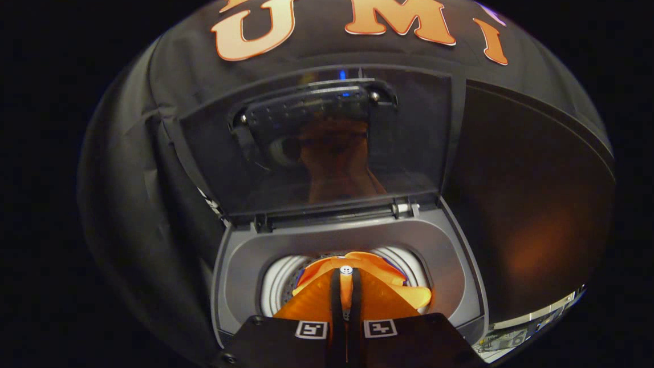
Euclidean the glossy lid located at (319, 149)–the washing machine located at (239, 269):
27.6 cm.
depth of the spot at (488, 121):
17.1 cm.
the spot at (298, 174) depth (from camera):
27.8 cm.
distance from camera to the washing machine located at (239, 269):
28.0 cm.
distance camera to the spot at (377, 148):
25.2 cm.
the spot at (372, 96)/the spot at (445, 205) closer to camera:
The spot at (372, 96).
